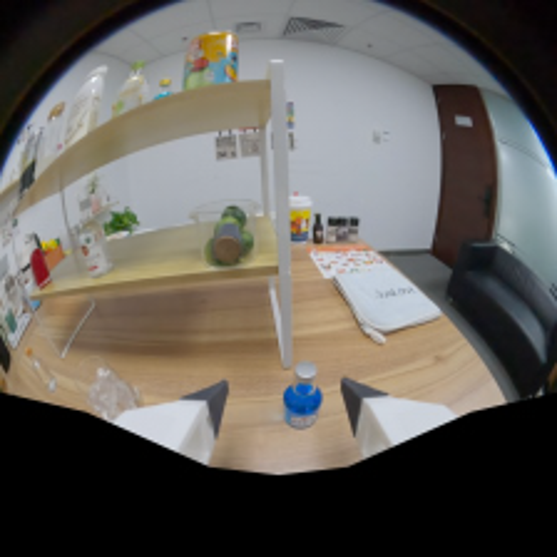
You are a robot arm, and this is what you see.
What's the camera depth reading for pixel column 399, row 322? Give it in cm.
32.3 cm.
What's the camera depth reading for pixel column 160, row 354? Give it in cm.
30.1 cm.
What's the camera depth reading for the wooden table at column 187, row 341? Give it in cm.
32.9 cm.
